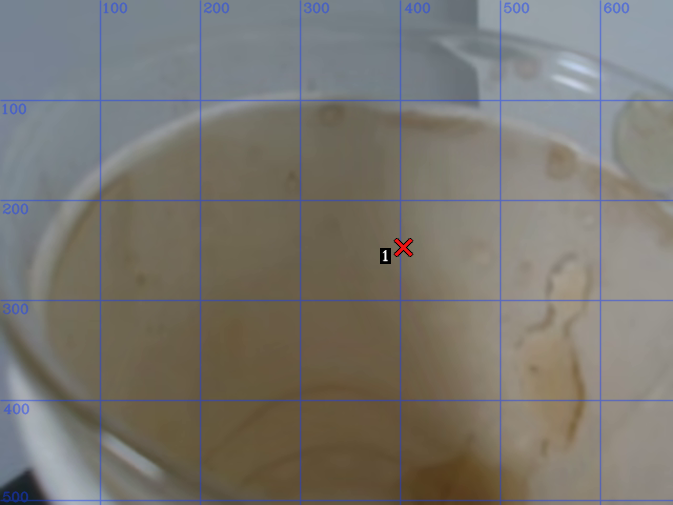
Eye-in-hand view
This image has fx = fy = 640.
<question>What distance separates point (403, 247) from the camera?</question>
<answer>7.0 in</answer>
